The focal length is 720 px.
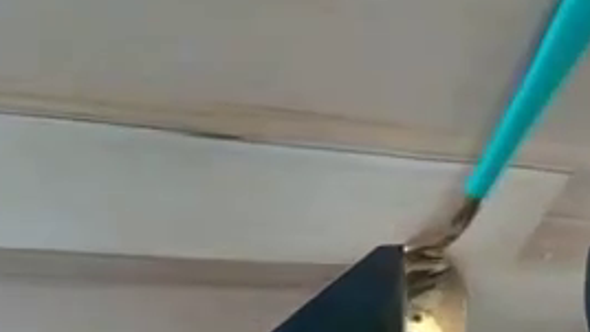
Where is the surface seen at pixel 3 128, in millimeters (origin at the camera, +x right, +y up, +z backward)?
(-48, 6, -133)

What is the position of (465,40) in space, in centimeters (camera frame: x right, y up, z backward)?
(2.8, 2.1, -11.5)

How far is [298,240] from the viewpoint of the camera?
0.16m

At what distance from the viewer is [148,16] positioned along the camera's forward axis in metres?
0.11

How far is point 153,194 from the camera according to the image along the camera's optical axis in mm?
147

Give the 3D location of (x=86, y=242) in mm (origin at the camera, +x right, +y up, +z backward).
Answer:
(-42, -16, -159)

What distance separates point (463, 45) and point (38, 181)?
0.271 feet

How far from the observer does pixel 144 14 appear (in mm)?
113

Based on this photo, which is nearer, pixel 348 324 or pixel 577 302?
pixel 348 324

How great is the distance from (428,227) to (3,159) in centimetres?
8.3

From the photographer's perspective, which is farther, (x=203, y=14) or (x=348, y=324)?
(x=203, y=14)

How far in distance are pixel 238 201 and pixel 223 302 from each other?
40 mm

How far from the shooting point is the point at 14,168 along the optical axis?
14.0cm

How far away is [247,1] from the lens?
4.35 inches

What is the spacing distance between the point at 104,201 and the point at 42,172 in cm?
1.2

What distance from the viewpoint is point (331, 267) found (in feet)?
0.55

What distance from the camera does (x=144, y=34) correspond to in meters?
0.12

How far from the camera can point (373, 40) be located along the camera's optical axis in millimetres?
116

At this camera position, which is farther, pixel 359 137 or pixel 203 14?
pixel 359 137

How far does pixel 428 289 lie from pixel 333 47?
72 mm

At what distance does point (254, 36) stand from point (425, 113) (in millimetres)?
34

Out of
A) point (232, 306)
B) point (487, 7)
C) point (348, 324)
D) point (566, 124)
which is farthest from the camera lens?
point (232, 306)

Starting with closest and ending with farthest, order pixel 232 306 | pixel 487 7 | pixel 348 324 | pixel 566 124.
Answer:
pixel 348 324 → pixel 487 7 → pixel 566 124 → pixel 232 306
